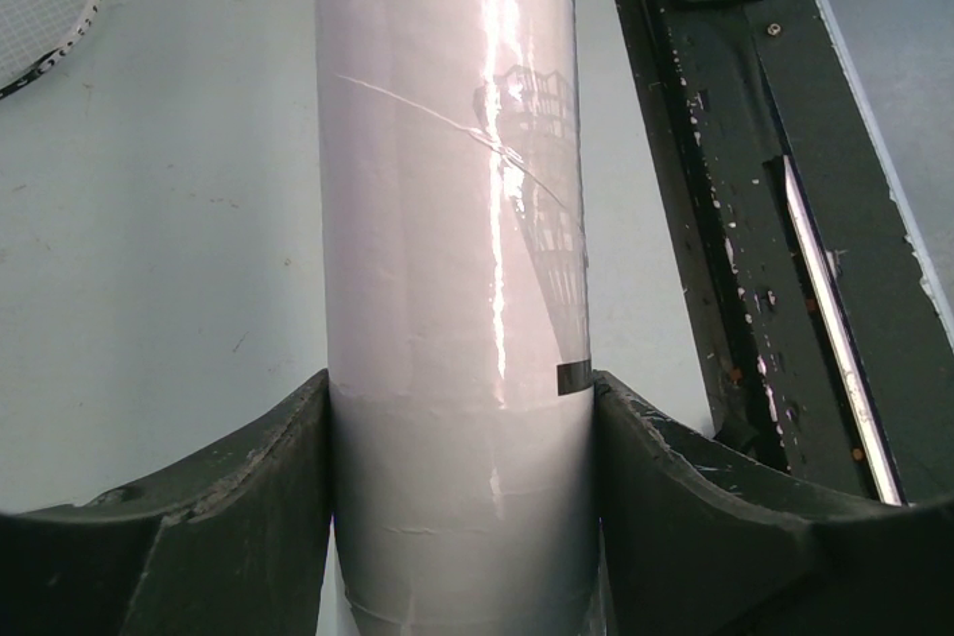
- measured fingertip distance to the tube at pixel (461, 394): 4.3 cm.
